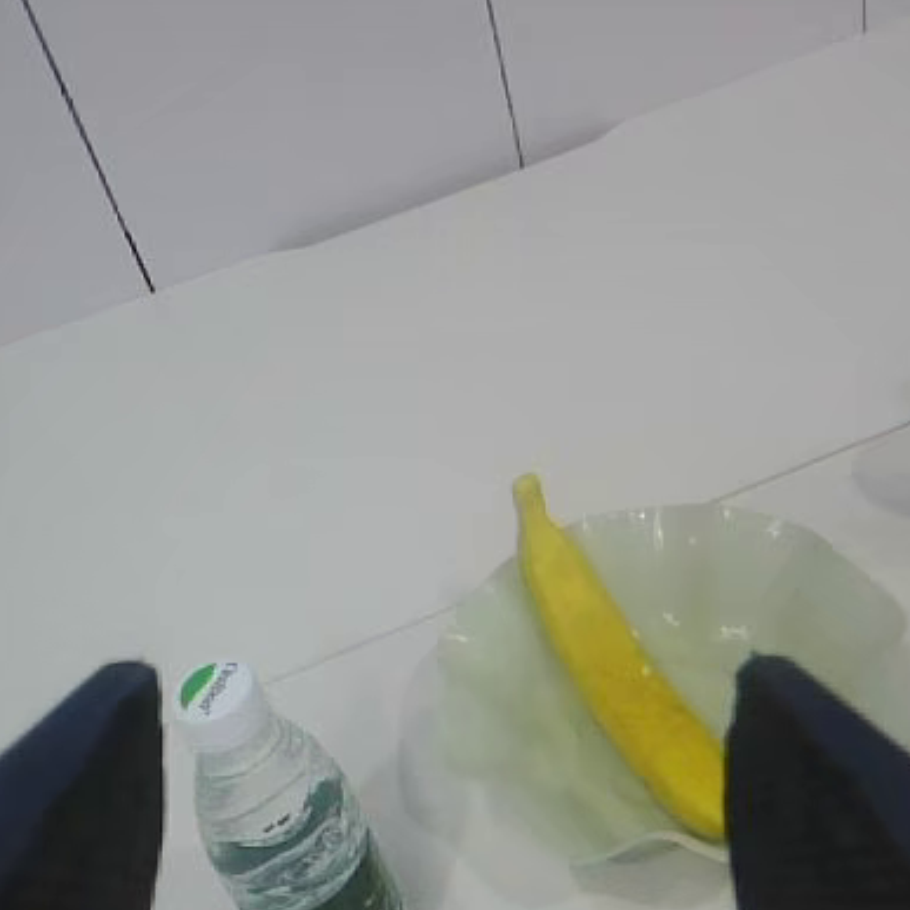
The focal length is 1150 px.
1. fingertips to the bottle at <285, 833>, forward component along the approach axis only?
Close to 24.2 cm.
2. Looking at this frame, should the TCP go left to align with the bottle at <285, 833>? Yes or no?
Yes.
